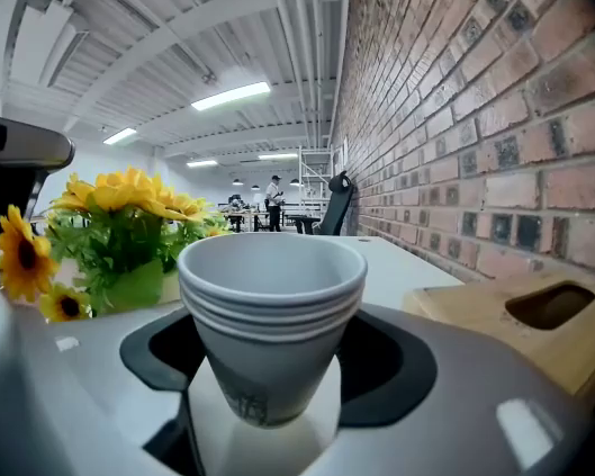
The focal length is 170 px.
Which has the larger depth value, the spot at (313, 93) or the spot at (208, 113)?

the spot at (208, 113)

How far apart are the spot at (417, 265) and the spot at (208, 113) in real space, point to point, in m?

about 3.59 meters

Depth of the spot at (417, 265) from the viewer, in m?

about 0.38 meters

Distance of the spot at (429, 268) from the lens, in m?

about 0.35 meters

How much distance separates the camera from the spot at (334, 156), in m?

about 2.66 meters

